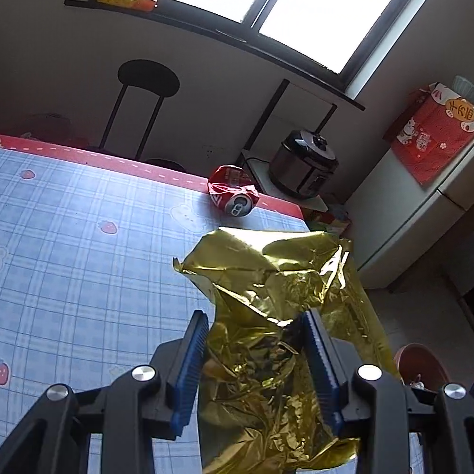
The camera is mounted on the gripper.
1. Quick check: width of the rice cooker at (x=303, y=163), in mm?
About 263 mm.
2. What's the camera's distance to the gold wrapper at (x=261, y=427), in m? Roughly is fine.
About 0.10 m.
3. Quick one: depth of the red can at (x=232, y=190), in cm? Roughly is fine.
About 50 cm.
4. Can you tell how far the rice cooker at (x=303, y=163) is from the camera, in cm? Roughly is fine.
About 123 cm.
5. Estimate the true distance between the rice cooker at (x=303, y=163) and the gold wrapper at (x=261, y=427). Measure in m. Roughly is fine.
About 1.22 m.
